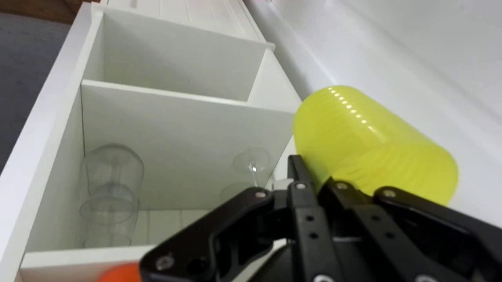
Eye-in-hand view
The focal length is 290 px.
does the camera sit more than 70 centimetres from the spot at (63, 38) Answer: Yes.
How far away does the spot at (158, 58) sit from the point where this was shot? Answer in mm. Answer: 648 millimetres.
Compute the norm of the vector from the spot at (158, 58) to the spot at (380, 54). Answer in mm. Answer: 475 millimetres.
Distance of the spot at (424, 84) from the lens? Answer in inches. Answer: 19.4 inches.
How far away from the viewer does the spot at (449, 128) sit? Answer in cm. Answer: 44.6 centimetres.
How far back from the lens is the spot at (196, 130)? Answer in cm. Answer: 48.6 centimetres.
